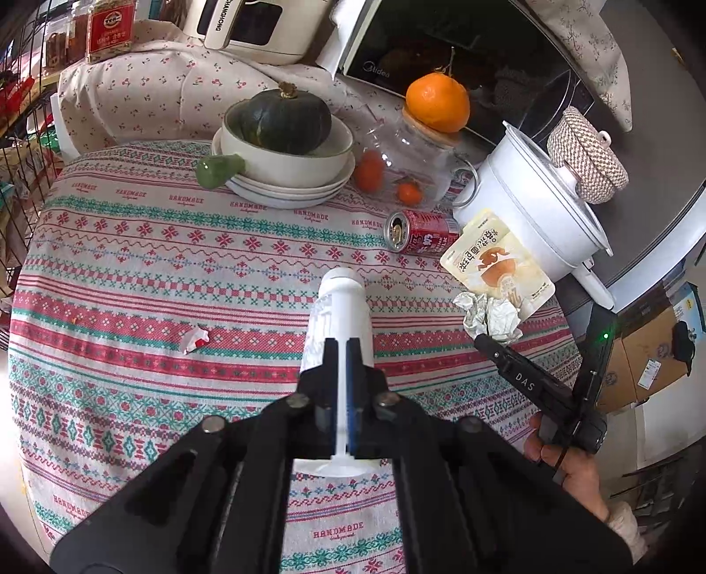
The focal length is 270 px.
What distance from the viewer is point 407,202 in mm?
358

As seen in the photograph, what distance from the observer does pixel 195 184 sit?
0.849ft

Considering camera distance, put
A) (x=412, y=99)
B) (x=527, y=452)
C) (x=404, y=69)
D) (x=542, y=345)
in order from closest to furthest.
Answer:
(x=527, y=452) → (x=412, y=99) → (x=404, y=69) → (x=542, y=345)

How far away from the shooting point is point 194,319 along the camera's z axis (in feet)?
0.63

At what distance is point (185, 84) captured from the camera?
0.854 feet

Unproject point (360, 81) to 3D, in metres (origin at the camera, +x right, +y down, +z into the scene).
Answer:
(0.026, -0.267, 0.298)

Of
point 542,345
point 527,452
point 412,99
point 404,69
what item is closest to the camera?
point 527,452

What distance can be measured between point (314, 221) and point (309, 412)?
0.797ft

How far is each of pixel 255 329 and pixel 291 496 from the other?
0.445 feet

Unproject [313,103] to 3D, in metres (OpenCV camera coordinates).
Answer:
(-0.030, -0.186, 0.244)

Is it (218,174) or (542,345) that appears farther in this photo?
(542,345)

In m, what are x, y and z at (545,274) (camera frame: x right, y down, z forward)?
(0.261, -0.004, 0.276)

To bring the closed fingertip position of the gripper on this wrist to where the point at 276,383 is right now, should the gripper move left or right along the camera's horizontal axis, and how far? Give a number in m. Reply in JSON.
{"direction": "left", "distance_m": 0.049}

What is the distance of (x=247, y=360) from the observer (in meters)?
0.19

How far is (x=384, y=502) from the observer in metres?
0.16

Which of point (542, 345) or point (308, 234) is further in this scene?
point (542, 345)

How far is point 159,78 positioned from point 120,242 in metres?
0.26

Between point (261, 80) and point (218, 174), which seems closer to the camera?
point (218, 174)

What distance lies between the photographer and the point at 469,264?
309mm

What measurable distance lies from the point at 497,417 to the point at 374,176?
331 mm

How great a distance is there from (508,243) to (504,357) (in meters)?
0.16

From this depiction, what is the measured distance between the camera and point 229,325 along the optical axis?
0.20 metres

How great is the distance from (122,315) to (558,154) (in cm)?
57.1

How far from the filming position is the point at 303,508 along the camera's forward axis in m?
0.14

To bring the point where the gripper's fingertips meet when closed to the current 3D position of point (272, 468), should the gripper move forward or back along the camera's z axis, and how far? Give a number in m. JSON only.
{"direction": "back", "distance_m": 0.081}

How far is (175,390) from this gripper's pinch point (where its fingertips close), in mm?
130

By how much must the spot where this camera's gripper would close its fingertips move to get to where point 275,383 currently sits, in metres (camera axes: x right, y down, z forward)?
(-0.050, 0.045, 0.060)
